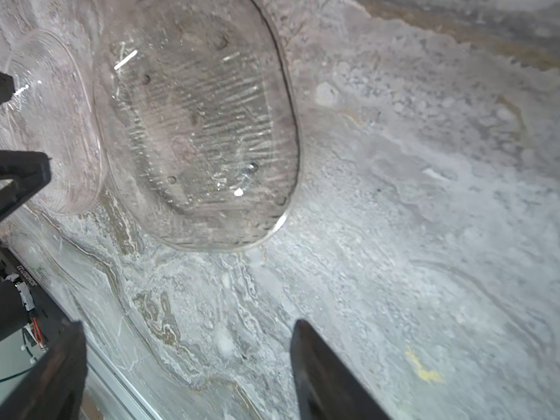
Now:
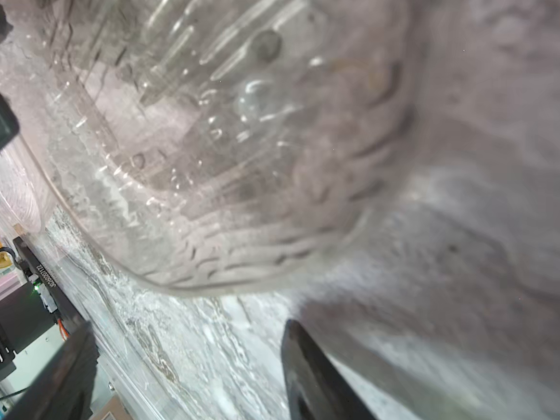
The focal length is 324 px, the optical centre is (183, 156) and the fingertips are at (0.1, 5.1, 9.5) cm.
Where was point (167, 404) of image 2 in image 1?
[155, 375]
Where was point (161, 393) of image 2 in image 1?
[151, 364]
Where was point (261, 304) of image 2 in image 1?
[276, 243]
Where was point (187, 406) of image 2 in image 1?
[181, 365]
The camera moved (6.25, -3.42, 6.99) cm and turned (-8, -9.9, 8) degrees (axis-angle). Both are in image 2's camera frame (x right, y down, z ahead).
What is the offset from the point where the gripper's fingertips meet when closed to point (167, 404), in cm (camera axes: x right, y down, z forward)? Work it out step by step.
Match in image 1: (155, 375)
Lens distortion: small
Without the rotation = (155, 375) rotated by (8, 9.9, -8) degrees = (237, 314)
Shift in y = 314 - 404 = -90 px
Pixels from centre = 314 - 156 = 158 px
Depth = (focal length * move down - pixels from centre * move ahead) / shift = (324 * (-3.42) - 158 * 6.99) / (-90) = (-1108.08 - 1104.42) / (-90) = -2212.5 / (-90) = 24.6 cm
Right of the camera ~ -1.2 cm
Down from the camera ~ 17.6 cm
From the fingertips = (right, down, depth) - fingertips = (-1.2, 17.6, 24.6) - (0.1, 5.1, 9.5) = (-1.3, 12.5, 15.1) cm
Is that point where the fingertips would close? no
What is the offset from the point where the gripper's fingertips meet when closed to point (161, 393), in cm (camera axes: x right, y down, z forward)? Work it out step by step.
Match in image 1: (151, 364)
Lens distortion: small
Without the rotation = (151, 364) rotated by (8, 9.9, -8) degrees = (232, 304)
Shift in y = 304 - 393 = -89 px
Pixels from centre = 304 - 156 = 148 px
Depth = (focal length * move down - pixels from centre * move ahead) / shift = (324 * (-3.42) - 148 * 6.99) / (-89) = (-1108.08 - 1034.52) / (-89) = -2142.6 / (-89) = 24.1 cm
Right of the camera ~ -1.7 cm
Down from the camera ~ 16.5 cm
From the fingertips = (right, down, depth) - fingertips = (-1.7, 16.5, 24.1) - (0.1, 5.1, 9.5) = (-1.8, 11.4, 14.6) cm
Is that point where the fingertips would close? no
